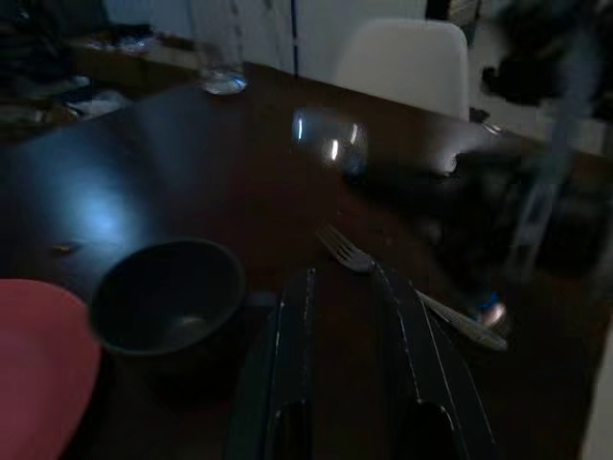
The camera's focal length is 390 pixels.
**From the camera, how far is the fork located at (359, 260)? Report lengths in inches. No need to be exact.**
Around 14 inches.

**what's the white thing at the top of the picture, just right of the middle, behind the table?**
it looks like the back of a white chair.

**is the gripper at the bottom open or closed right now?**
it's open, with a gap between its two fingers.

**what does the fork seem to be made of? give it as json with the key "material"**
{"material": "metal"}

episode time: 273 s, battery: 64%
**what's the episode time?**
273 s

